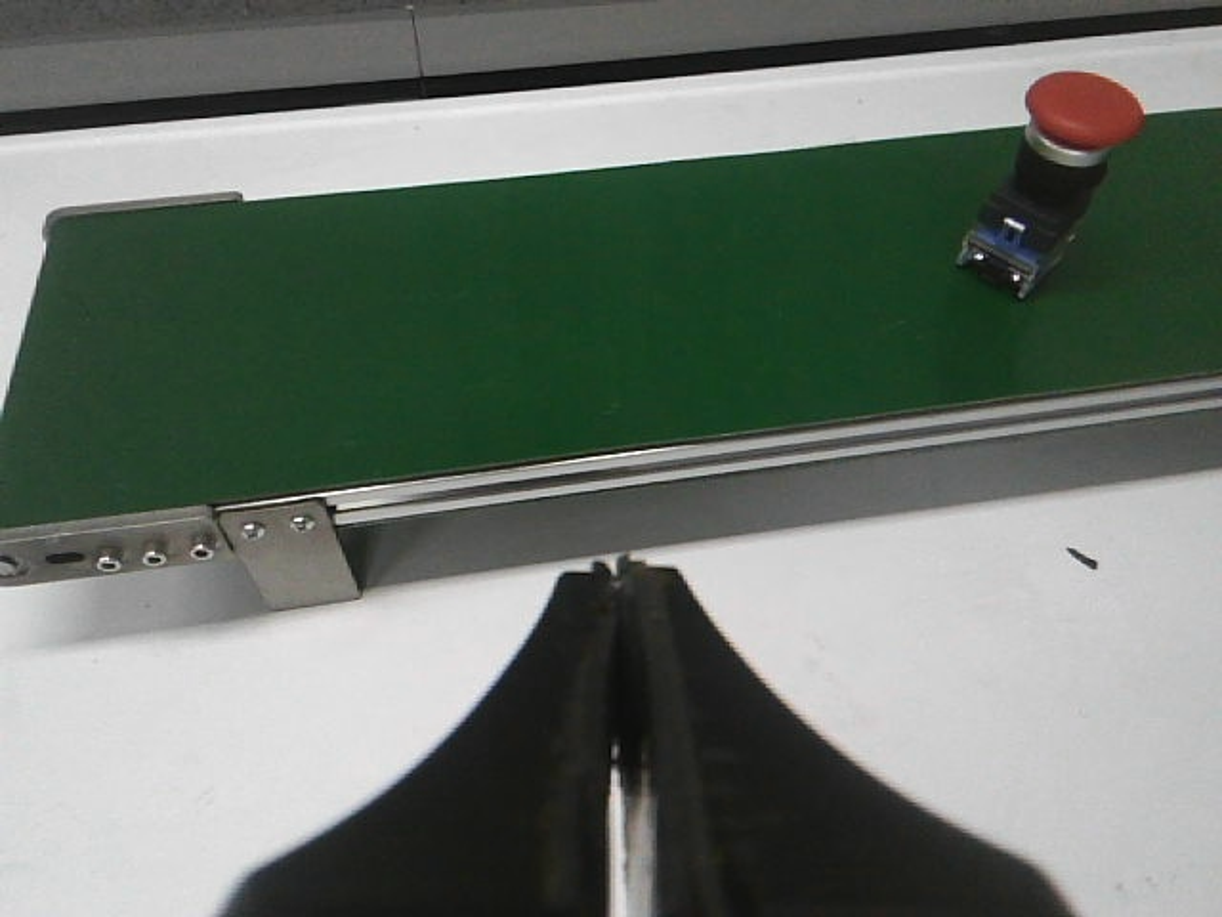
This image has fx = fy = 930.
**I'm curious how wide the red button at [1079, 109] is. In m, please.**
0.036

